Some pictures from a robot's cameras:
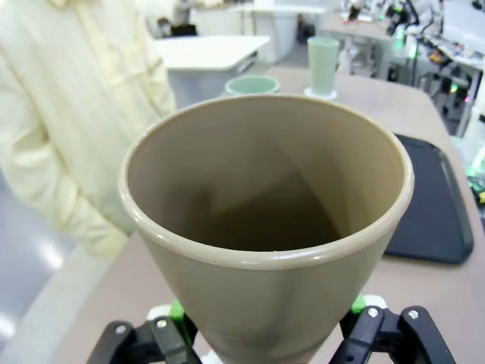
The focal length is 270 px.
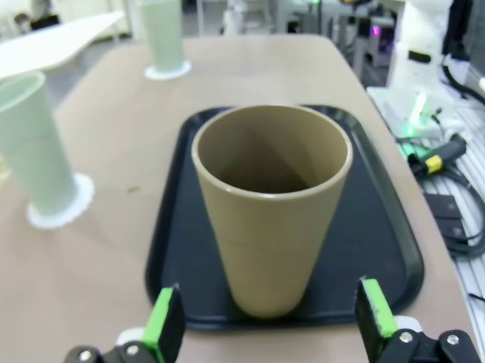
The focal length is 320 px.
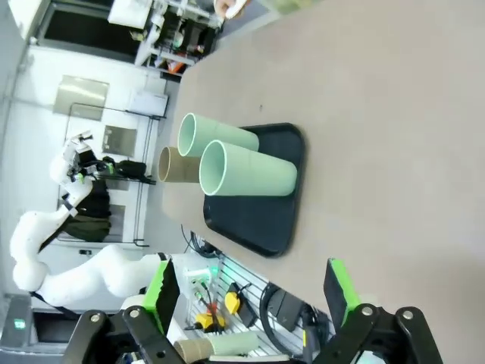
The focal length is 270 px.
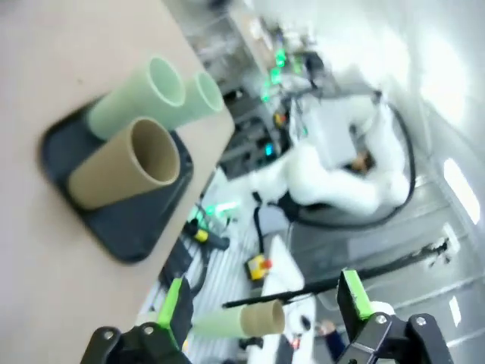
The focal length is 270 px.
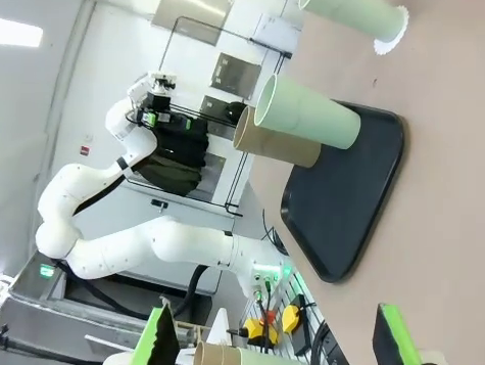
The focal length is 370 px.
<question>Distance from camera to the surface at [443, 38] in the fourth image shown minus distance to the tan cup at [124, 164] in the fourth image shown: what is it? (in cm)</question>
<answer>199.8 centimeters</answer>
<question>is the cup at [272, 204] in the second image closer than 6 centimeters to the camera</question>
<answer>No</answer>
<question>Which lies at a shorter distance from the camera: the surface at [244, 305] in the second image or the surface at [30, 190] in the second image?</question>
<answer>The surface at [244, 305] in the second image</answer>
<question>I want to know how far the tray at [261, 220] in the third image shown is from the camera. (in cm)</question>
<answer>56.4 centimeters</answer>
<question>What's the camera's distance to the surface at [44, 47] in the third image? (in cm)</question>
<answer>288.8 centimeters</answer>
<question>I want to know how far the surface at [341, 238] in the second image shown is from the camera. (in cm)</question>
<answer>31.1 centimeters</answer>
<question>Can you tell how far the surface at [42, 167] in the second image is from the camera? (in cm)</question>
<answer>30.2 centimeters</answer>
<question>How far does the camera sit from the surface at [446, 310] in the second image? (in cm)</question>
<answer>24.2 centimeters</answer>
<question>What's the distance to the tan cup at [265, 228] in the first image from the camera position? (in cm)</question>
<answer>14.4 centimeters</answer>
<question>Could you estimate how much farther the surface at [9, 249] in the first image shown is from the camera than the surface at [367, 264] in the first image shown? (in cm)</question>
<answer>137.7 centimeters</answer>
